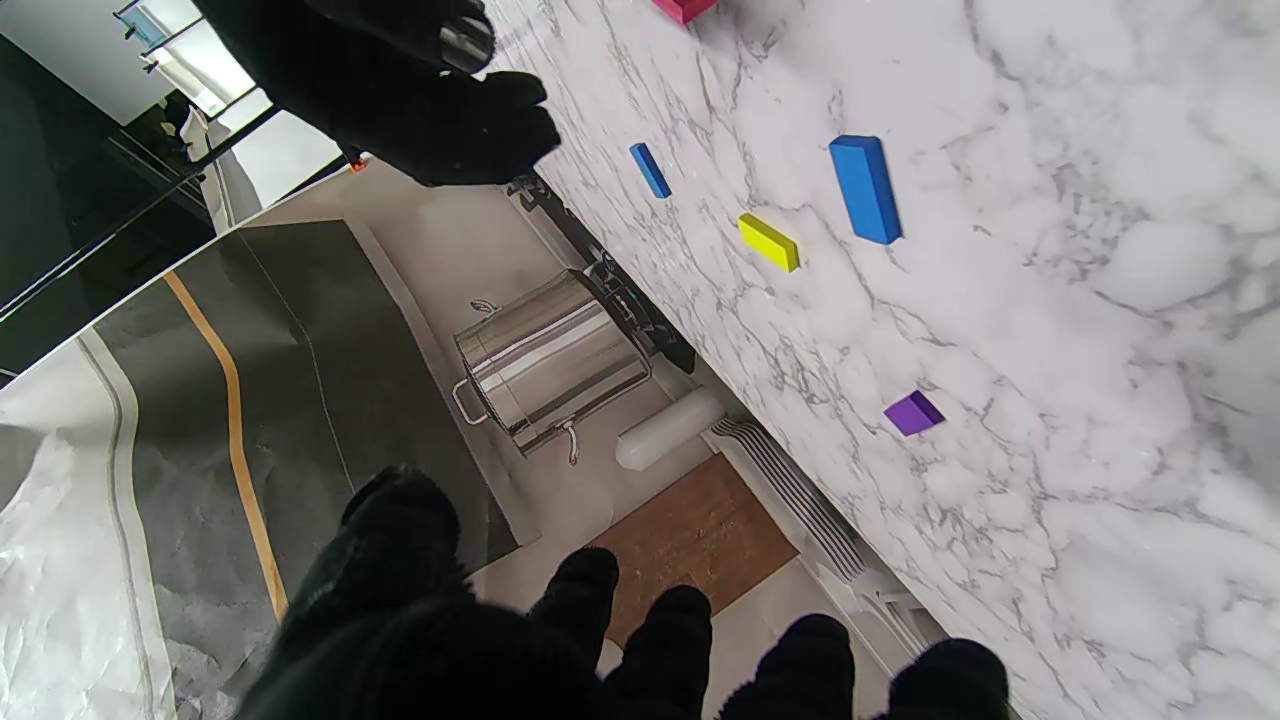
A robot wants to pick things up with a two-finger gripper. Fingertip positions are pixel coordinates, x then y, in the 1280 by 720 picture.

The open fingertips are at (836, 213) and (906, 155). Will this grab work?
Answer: No

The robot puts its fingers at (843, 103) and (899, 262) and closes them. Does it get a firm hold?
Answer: Yes

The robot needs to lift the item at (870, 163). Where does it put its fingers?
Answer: [[830, 83], [897, 275]]

